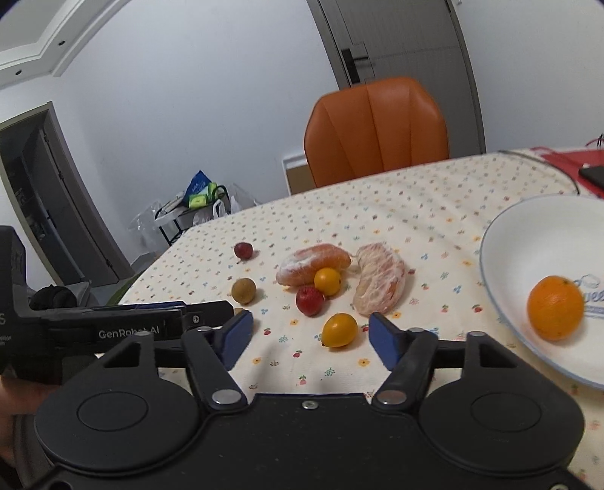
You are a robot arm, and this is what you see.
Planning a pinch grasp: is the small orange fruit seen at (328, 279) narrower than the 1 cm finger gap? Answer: no
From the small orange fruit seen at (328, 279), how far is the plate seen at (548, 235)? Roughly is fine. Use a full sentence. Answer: distance from the small orange fruit seen at (328, 279) to the plate seen at (548, 235) is roughly 21 cm
